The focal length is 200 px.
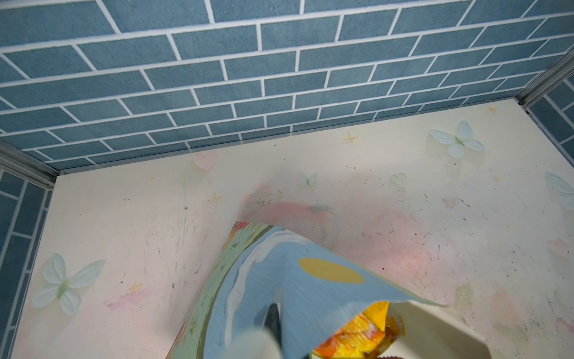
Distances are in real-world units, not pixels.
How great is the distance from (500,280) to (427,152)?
10.19 inches

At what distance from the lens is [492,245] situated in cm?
37.5

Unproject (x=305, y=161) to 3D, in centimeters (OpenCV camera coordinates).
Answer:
(5.9, -7.2, 44.8)

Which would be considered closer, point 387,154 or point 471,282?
point 471,282

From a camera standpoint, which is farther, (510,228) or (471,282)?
(510,228)

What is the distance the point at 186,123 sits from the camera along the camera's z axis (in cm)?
42.0

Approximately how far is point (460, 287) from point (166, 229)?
0.54 metres

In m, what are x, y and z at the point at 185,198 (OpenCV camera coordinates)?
(-0.194, 0.004, 0.414)

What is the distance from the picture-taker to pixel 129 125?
39.7 cm

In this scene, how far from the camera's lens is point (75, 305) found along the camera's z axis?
34.1 centimetres

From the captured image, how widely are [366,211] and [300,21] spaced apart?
0.32m

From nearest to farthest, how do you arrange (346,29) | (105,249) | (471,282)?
1. (346,29)
2. (471,282)
3. (105,249)

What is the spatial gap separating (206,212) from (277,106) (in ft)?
0.83

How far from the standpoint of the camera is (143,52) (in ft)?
0.96

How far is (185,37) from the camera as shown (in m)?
0.29

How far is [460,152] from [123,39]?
660 millimetres

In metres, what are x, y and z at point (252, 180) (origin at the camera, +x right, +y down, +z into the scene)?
(-0.057, -0.030, 0.430)

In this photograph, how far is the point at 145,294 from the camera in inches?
13.66

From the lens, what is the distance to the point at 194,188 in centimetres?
42.3

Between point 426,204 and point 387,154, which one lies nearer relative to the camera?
point 426,204

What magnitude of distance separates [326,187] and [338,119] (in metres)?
0.18

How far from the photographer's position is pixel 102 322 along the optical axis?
332 mm

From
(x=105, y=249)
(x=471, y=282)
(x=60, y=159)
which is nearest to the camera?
(x=471, y=282)
